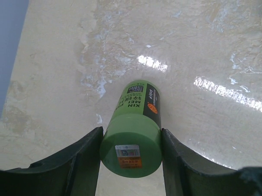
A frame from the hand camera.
Check the distance from my fingertips to the green pill bottle at (136,129). I need it in centimeters. Number only. -> 3.0
